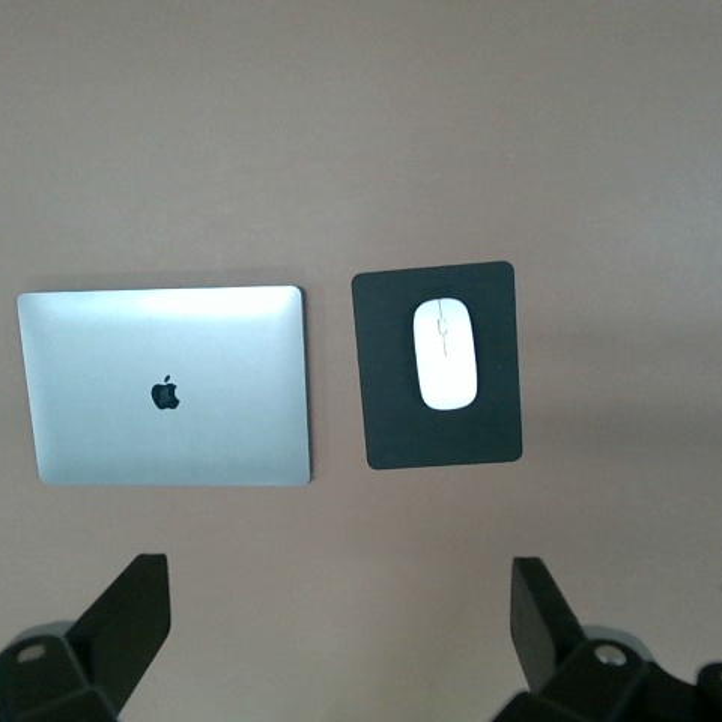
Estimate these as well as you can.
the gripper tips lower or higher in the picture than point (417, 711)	Higher.
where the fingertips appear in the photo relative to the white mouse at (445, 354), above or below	Below.
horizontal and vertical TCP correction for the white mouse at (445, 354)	Right 7.9 centimeters, up 3.9 centimeters.
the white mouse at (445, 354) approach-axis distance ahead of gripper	42.3 centimeters.
